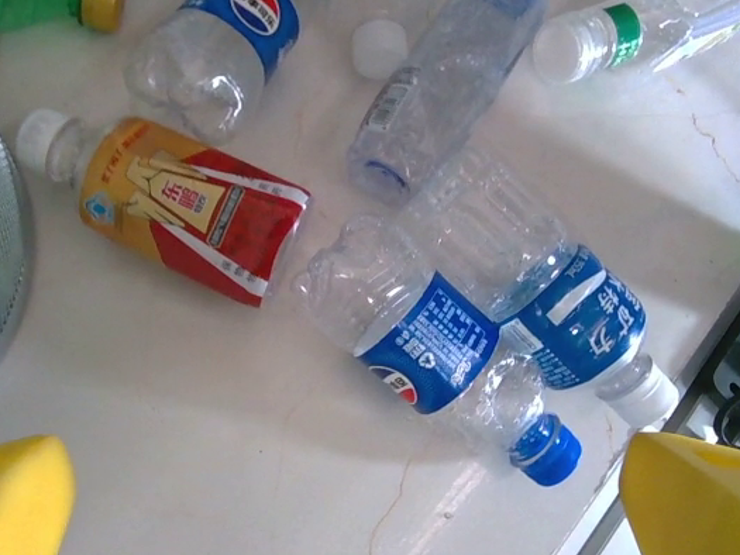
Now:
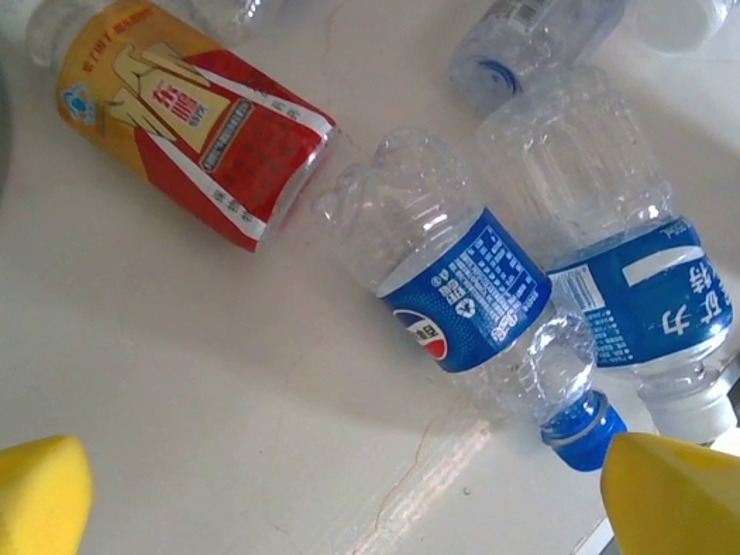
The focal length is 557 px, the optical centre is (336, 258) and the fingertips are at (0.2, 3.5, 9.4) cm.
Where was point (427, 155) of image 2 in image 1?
[381, 236]
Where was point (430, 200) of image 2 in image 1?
[388, 274]
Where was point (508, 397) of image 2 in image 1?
[473, 430]
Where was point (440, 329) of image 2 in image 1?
[409, 380]
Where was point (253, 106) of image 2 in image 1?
[243, 190]
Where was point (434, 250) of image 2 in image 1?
[396, 314]
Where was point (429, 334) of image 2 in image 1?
[400, 384]
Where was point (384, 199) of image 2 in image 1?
[348, 277]
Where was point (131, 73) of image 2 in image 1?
[142, 178]
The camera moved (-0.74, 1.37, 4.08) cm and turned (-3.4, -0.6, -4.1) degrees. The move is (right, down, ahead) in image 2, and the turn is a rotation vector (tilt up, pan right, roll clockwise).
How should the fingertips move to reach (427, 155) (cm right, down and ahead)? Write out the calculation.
Match in image 1: (381, 236)
Lens distortion: small
With the camera's turn undone = (381, 236) rotated by (3.4, 0.6, 4.1) degrees = (390, 206)
Shift in y = 206 - 155 = 51 px
Pixels from centre = 206 - 258 = -52 px
Depth = (focal length · move down - pixels from centre · move ahead) / shift = (557 · 1.37 - (-52) · 4.08) / 51 = (763.09 - (-212.16)) / 51 = 975.25 / 51 = 19.1 cm
Right of the camera = (x - centre x) · depth / focal length = (427 - 336) · 19.1 / 557 = 3.1 cm
Down from the camera = (y - centre y) · depth / focal length = (155 - 258) · 19.1 / 557 = -3.5 cm
From the fingertips = (right, down, depth) - fingertips = (3.1, -3.5, 19.1) - (0.2, 3.5, 9.4) = (2.9, -7.0, 9.7) cm
Between the fingers? no
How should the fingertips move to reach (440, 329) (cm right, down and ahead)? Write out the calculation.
Match in image 1: (409, 380)
Lens distortion: small
With the camera's turn undone = (409, 380) rotated by (3.4, 0.6, 4.1) degrees = (406, 351)
Shift in x = 406 - 440 = -34 px
Pixels from centre = 406 - 336 = 70 px
Depth = (focal length · move right - pixels from centre · move ahead) / shift = (557 · (-0.74) - 70 · 4.08) / (-34) = (-412.18 - 285.6) / (-34) = -697.78 / (-34) = 20.5 cm
Right of the camera = (x - centre x) · depth / focal length = (440 - 336) · 20.5 / 557 = 3.8 cm
Down from the camera = (y - centre y) · depth / focal length = (329 - 258) · 20.5 / 557 = 2.6 cm
From the fingertips = (right, down, depth) - fingertips = (3.8, 2.6, 20.5) - (0.2, 3.5, 9.4) = (3.6, -0.9, 11.1) cm
Between the fingers? no
